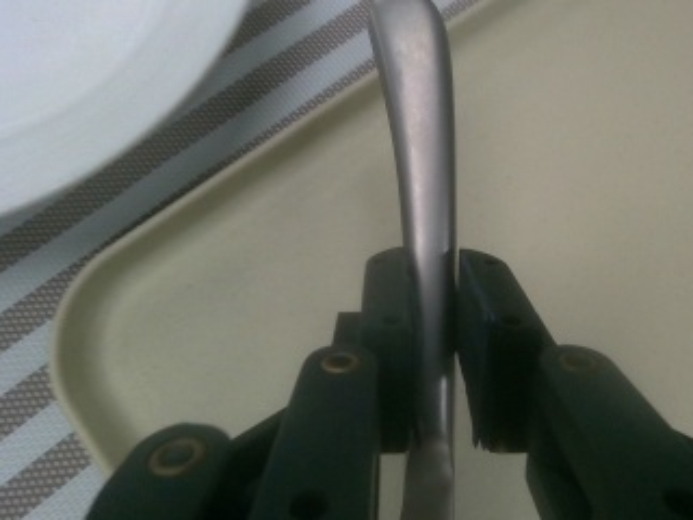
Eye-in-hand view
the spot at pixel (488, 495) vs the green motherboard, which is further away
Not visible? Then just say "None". None
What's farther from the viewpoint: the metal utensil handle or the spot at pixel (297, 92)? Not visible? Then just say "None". The spot at pixel (297, 92) is further.
